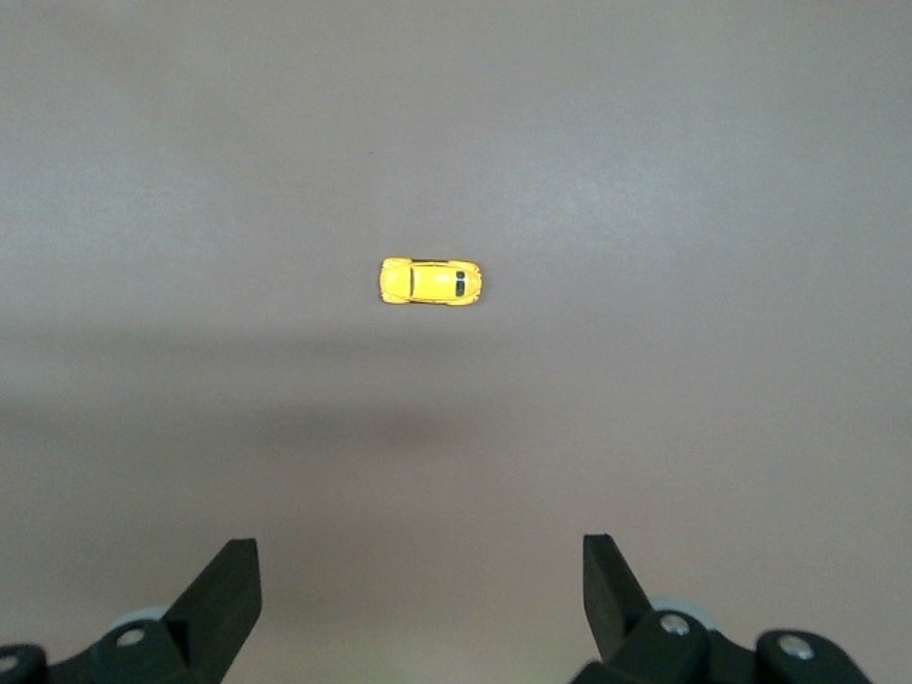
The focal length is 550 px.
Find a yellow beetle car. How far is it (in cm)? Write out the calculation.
Location: (431, 280)
Edge pixels: (379, 280), (482, 282)
Size in the image = √((482 − 379)² + (282 − 280)²) = 103 px
Real size ≈ 10.5 cm
Distance = focal length × real size ÷ size in the image = 550 × 10.5 ÷ 103 = 56.1 cm
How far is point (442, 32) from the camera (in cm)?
55.7
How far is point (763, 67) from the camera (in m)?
0.540
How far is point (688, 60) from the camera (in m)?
0.544
